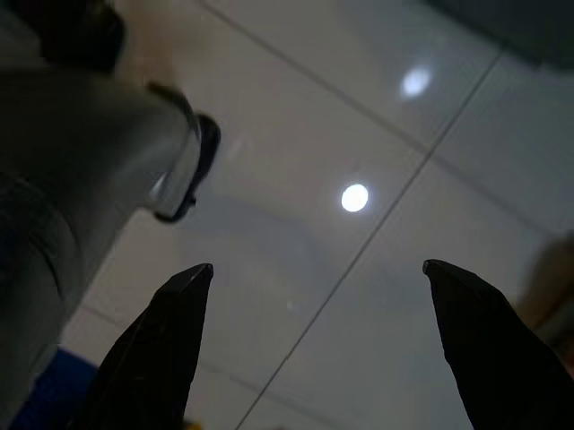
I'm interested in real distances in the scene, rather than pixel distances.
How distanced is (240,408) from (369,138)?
534mm

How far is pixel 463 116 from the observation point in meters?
0.55

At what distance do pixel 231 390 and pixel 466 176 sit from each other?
54.9 centimetres

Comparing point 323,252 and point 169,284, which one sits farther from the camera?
point 323,252

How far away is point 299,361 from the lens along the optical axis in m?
0.66

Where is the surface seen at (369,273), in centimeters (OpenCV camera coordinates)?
(13.9, 10.7, 61.3)

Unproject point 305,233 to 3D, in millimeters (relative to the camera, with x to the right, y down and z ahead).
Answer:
(29, 38, 594)

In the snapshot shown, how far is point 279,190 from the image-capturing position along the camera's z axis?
57.1 cm

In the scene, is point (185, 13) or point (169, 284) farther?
point (185, 13)

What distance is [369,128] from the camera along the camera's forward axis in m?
0.55

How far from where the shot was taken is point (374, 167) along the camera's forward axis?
1.862 feet

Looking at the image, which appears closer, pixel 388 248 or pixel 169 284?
pixel 169 284

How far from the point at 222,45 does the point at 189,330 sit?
0.51m

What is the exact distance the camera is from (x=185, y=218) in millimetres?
568

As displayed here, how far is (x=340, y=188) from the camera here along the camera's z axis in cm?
57.5

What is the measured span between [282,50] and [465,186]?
0.35 metres

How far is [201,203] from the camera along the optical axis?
566 mm
